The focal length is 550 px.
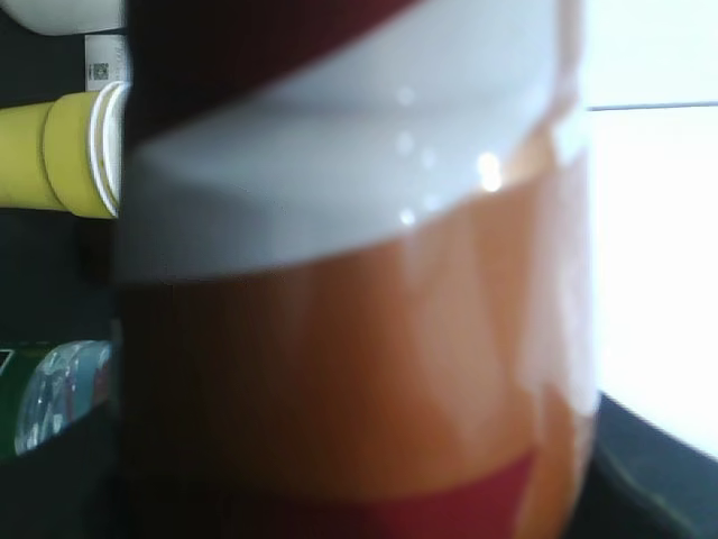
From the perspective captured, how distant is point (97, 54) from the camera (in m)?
0.322

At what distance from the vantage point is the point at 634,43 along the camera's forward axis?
1.242ft

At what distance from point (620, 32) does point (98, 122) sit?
33.9 cm

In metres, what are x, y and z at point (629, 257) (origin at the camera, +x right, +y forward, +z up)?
(0.187, 0.386, -0.006)

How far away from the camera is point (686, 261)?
0.383 meters

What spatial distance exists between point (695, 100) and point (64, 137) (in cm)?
38.5

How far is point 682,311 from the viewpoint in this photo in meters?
0.386

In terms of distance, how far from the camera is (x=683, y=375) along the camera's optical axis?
15.32 inches

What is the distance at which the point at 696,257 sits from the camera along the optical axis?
38.2 cm

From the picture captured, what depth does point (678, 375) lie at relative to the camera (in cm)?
39.0

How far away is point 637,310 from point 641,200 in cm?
7.7

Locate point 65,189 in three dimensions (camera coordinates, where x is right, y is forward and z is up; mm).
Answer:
(-114, 214, 23)

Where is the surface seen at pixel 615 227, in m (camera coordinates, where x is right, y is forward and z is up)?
(0.176, 0.385, 0.015)

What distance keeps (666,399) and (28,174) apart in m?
0.409

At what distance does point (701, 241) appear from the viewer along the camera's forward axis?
0.381 m

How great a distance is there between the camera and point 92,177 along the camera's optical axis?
0.690 ft

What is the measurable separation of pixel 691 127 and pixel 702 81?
3.4 centimetres
